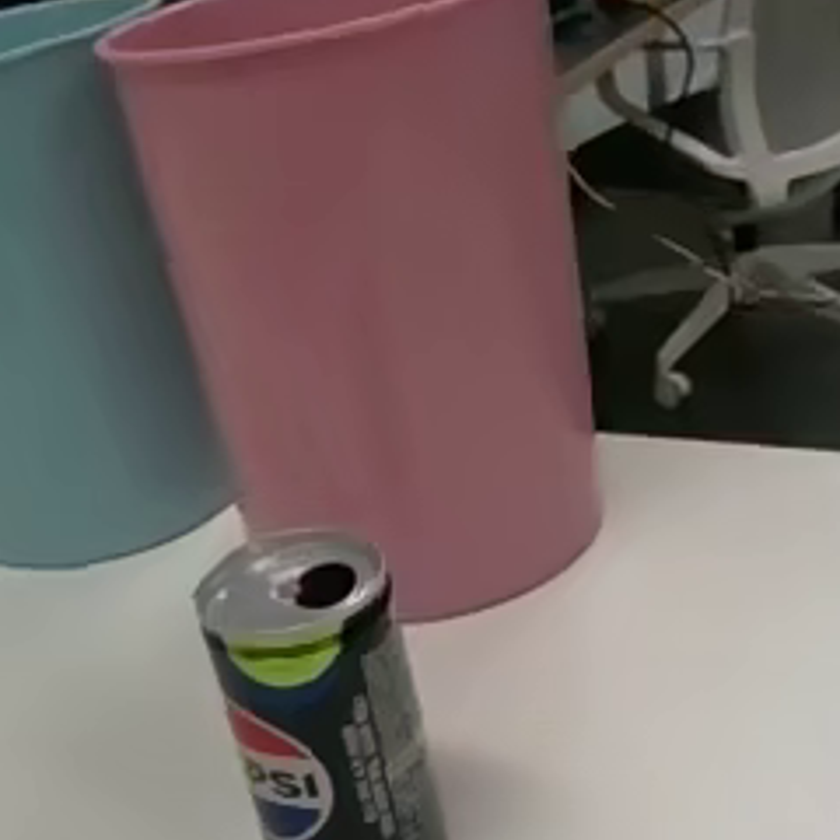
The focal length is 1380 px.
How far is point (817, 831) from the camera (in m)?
0.39
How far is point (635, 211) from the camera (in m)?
3.33
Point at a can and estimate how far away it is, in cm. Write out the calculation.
Pixel: (323, 729)
Edge pixels: (240, 749), (417, 705)
Size in pixels = √((417 - 240)² + (749 - 705)²) = 182 px
Actual size ≈ 4.9 cm
Depth = focal length × actual size / size in pixels = 1380 × 4.9 / 182 = 37.2 cm
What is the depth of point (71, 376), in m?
0.58
